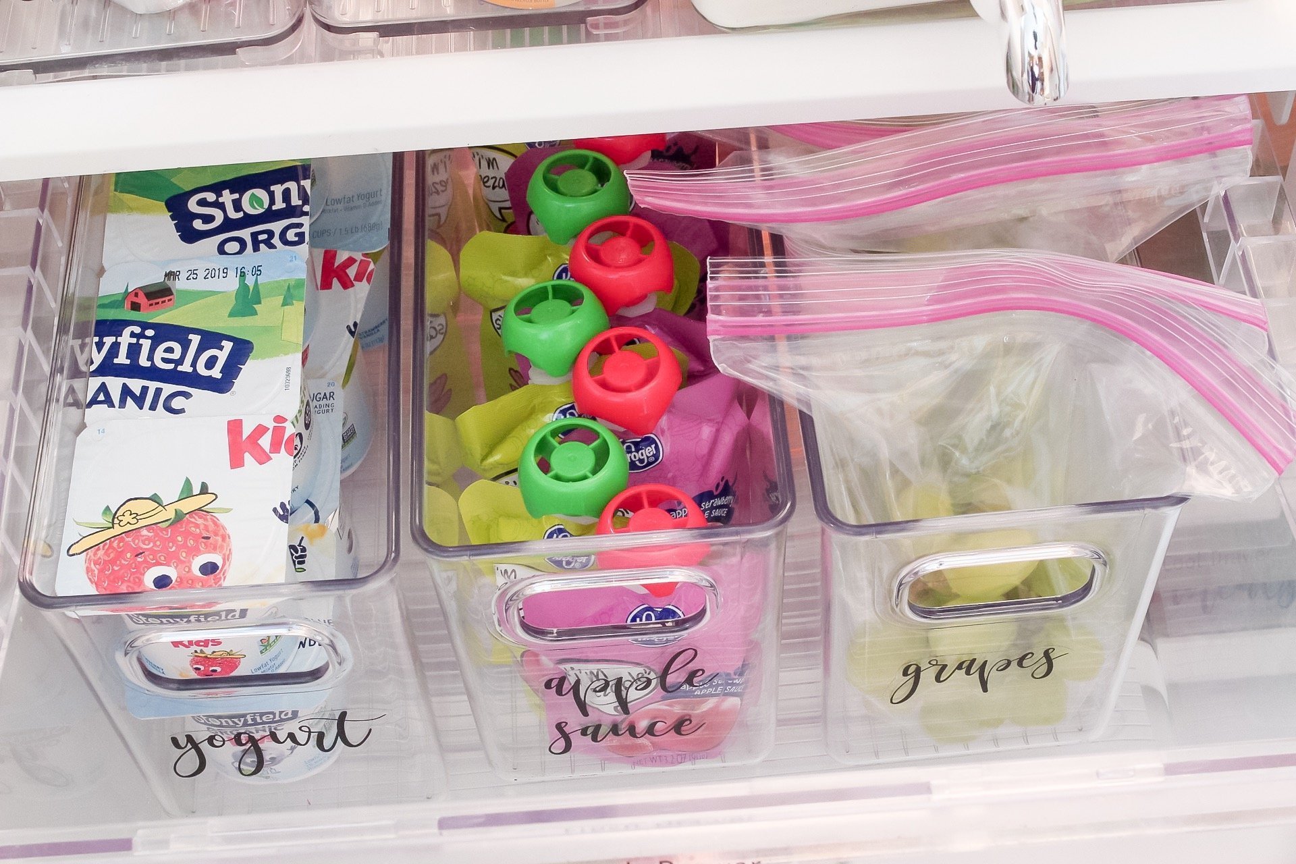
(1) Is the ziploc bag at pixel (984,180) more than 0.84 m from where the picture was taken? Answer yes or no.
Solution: no
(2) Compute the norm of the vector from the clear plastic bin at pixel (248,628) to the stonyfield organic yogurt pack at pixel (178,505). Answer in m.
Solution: 0.041 m
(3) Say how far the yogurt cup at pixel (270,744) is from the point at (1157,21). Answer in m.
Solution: 0.344 m
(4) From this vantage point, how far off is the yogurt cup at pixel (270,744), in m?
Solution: 0.617 m
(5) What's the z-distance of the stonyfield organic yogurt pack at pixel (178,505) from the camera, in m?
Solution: 0.567 m
